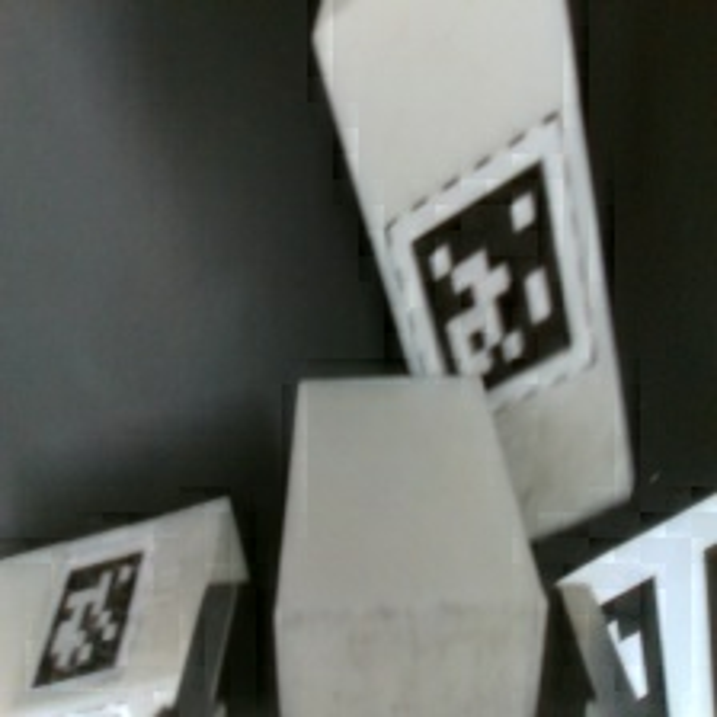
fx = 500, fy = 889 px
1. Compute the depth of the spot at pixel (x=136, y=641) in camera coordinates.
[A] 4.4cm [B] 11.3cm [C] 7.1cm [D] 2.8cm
B
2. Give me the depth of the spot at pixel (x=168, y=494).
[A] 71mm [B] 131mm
B
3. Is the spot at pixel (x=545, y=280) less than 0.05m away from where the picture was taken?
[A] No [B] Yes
A
